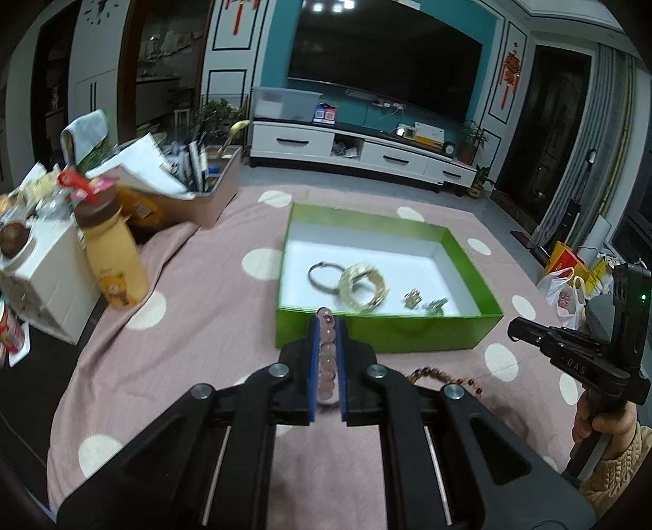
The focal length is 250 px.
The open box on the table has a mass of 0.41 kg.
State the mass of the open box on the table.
0.41 kg
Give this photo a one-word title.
Jewellery
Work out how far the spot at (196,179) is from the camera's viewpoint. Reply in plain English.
I'd say 37.6 cm.
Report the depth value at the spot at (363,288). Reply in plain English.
Roughly 35.5 cm from the viewpoint.
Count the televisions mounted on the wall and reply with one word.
One
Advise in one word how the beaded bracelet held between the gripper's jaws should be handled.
Gently
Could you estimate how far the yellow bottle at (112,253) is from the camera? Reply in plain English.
About 20.2 cm from the camera.
